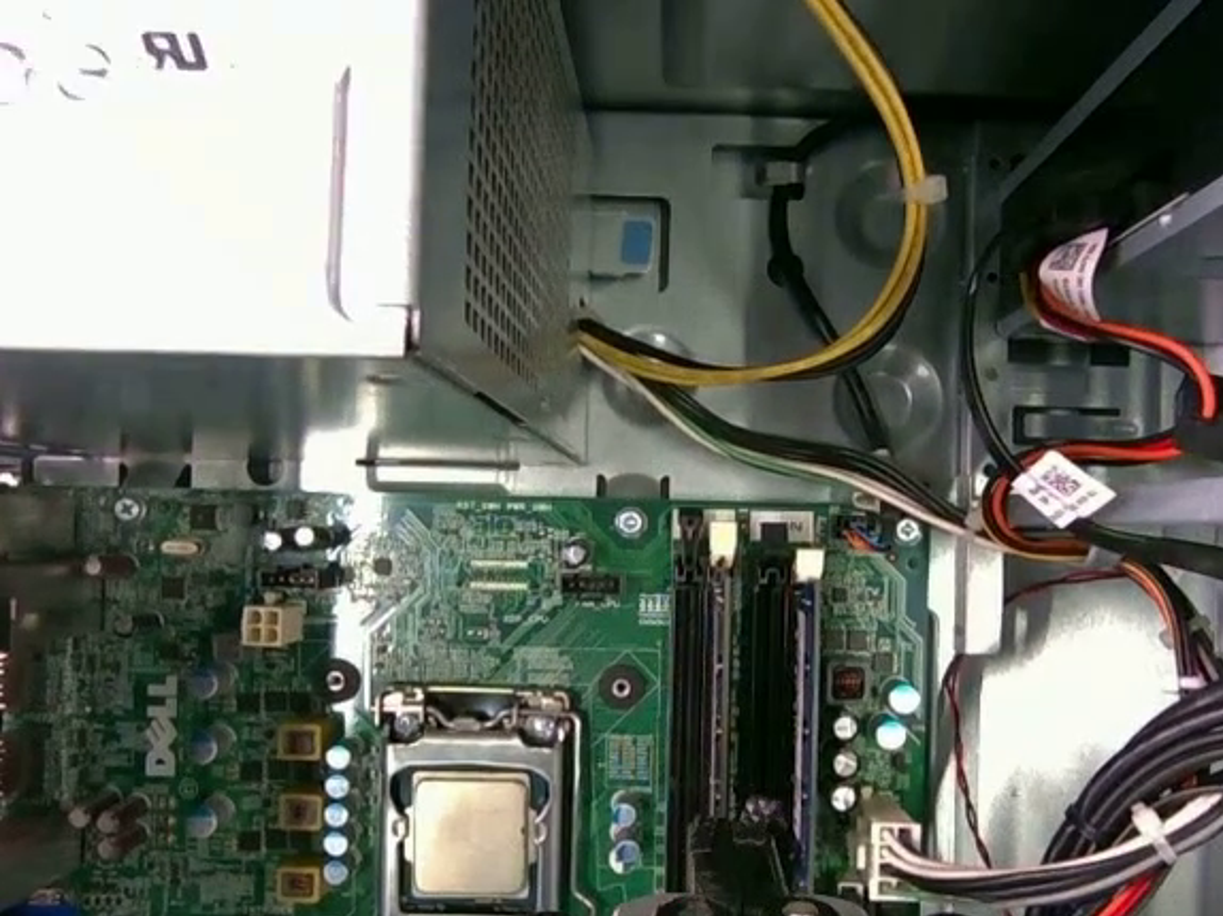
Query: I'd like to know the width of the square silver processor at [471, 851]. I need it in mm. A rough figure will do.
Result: 31 millimetres.
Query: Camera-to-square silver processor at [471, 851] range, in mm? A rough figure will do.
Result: 216 millimetres.
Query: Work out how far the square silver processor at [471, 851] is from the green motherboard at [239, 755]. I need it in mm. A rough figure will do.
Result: 67 millimetres.
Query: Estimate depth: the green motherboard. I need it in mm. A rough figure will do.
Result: 222 millimetres.
